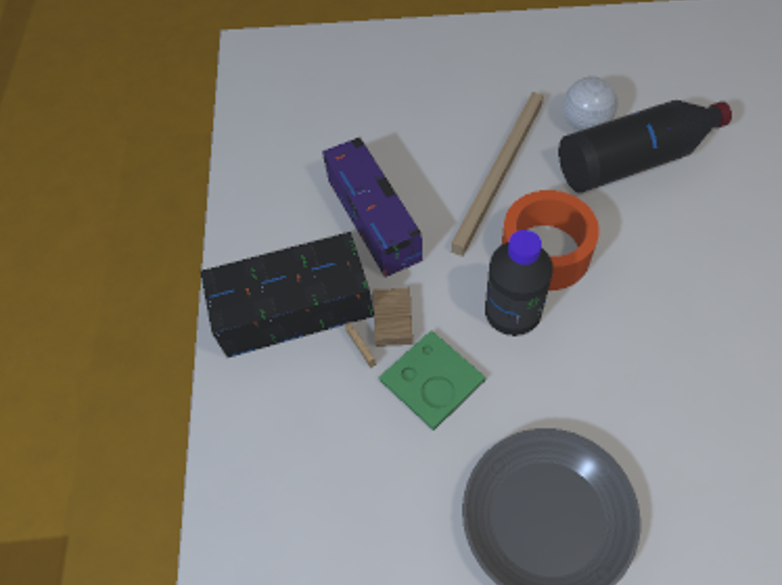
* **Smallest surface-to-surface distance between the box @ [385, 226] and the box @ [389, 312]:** 2.5 cm
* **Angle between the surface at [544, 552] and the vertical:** 90 deg
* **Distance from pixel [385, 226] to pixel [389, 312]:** 9.2 cm
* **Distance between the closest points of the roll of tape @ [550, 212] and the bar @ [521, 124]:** 3.2 cm
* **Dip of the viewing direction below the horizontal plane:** 58 deg
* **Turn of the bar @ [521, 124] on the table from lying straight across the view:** 64 deg
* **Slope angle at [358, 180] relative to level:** 0 deg
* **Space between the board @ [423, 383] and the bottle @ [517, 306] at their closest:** 5.1 cm
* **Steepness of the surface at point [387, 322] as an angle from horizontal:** 0 deg
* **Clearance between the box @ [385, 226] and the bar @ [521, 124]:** 3.4 cm
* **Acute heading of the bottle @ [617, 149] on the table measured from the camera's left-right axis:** 21 deg
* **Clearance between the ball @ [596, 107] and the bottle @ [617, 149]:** 1.0 cm
